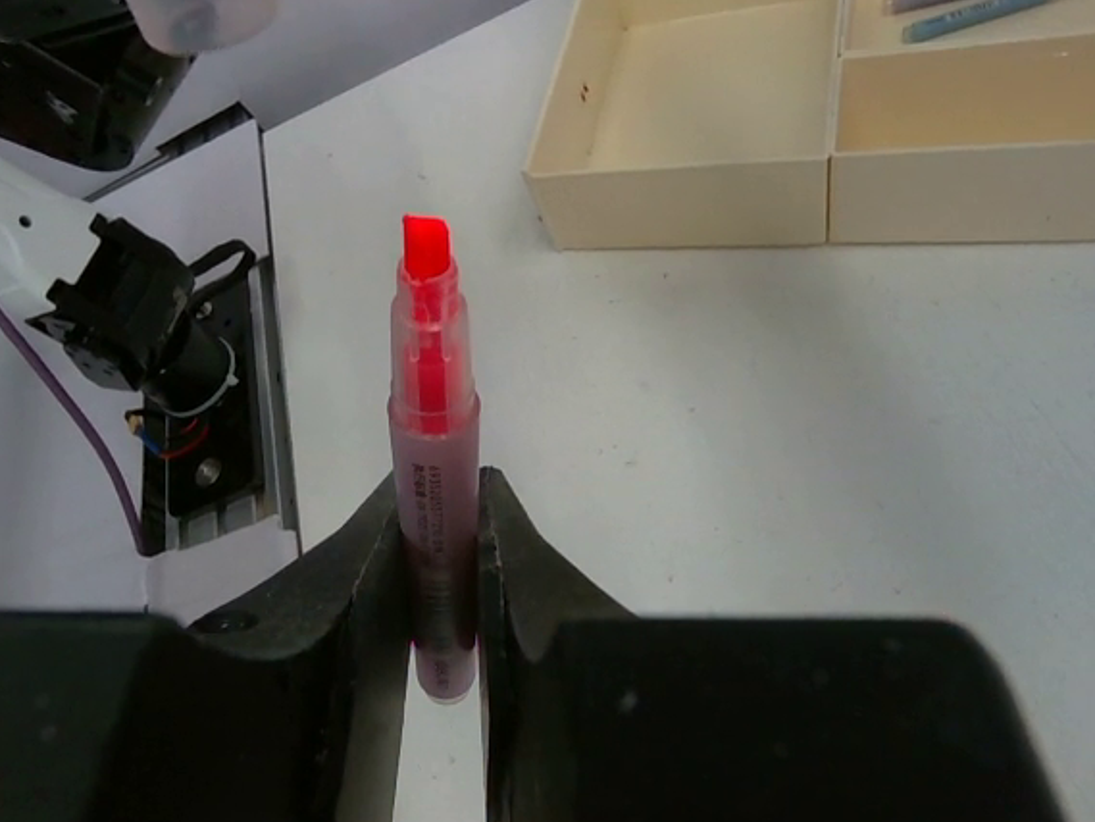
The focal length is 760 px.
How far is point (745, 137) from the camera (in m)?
0.49
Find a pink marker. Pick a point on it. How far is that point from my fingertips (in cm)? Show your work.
Where the fingertips would meet: at (449, 483), depth: about 14.9 cm
Pink marker: at (435, 407), depth: about 8.7 cm
Forward = object depth - fingertip depth = 8.7 - 14.9 = -6.2 cm
Right of the fingertips: about 0.1 cm
Down from the fingertips: about -1.6 cm
Total distance = sqrt(forward^2 + right^2 + down^2) = sqrt((-6.2)^2 + 0.1^2 + (-1.6)^2) = 6.4 cm
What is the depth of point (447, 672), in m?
0.12
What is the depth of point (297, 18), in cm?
67.2
